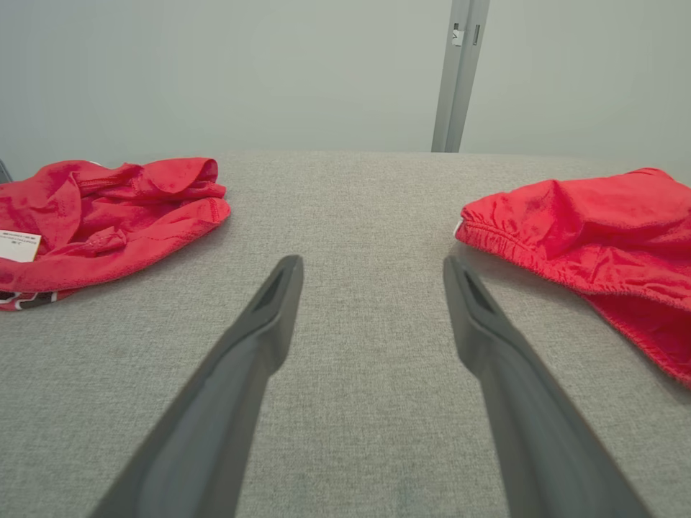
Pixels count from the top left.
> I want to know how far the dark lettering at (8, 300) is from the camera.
roughly 23.8 centimetres
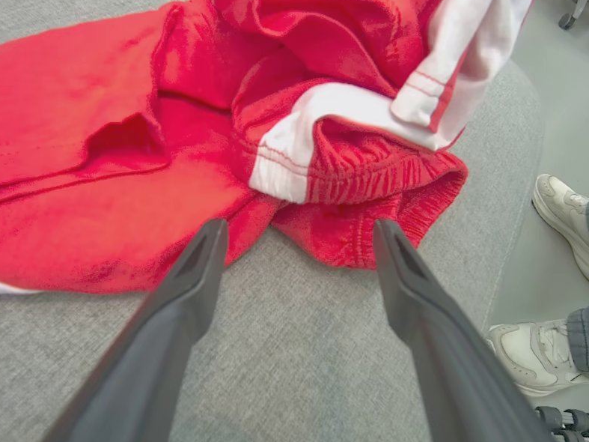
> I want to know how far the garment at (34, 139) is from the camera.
roughly 12.4 centimetres
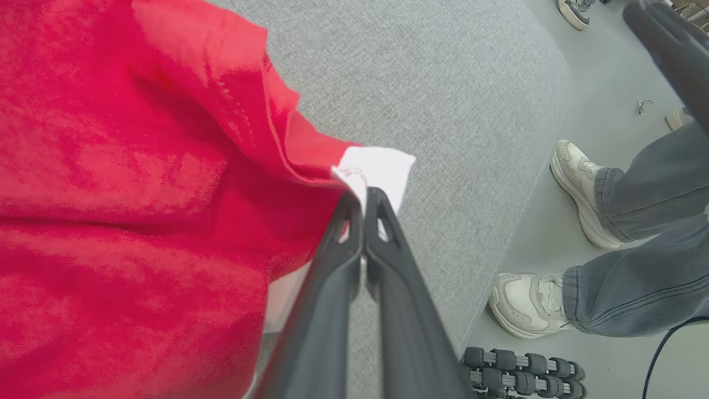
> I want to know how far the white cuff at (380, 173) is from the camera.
roughly 11.4 centimetres
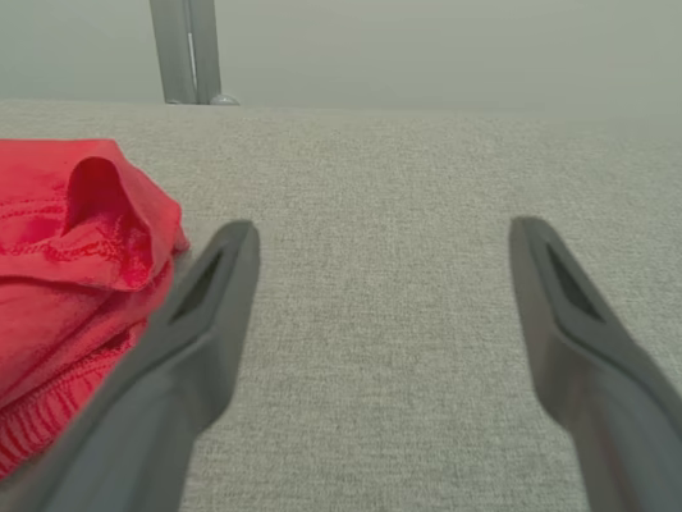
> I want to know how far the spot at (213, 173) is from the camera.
roughly 37.0 centimetres
